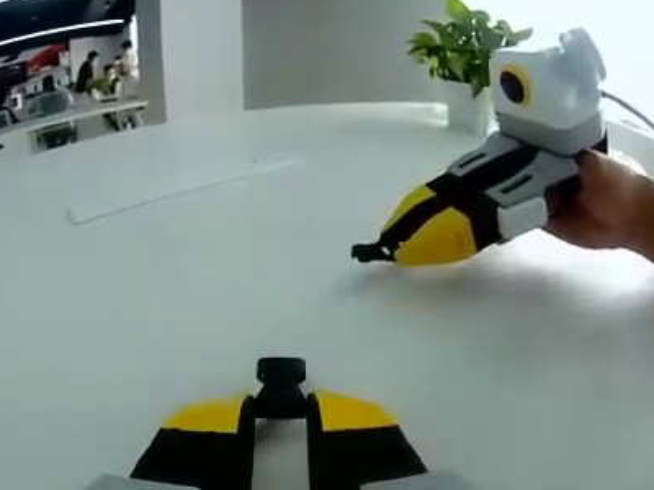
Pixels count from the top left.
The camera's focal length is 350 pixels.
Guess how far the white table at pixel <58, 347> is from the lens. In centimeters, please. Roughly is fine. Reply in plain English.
From the lens, the white table at pixel <58, 347> is about 14 cm away.
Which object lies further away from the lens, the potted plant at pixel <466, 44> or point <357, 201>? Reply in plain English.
Ranking the potted plant at pixel <466, 44> and point <357, 201> by depth, the farther comes out as the potted plant at pixel <466, 44>.
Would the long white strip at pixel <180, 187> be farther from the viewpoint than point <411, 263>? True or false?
true
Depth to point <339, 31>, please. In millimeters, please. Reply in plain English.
In this image, the depth of point <339, 31> is roughly 2279 mm.
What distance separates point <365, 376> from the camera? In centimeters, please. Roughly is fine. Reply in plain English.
Relative to the camera, point <365, 376> sits at a depth of 15 cm.
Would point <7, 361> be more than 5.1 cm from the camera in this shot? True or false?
true
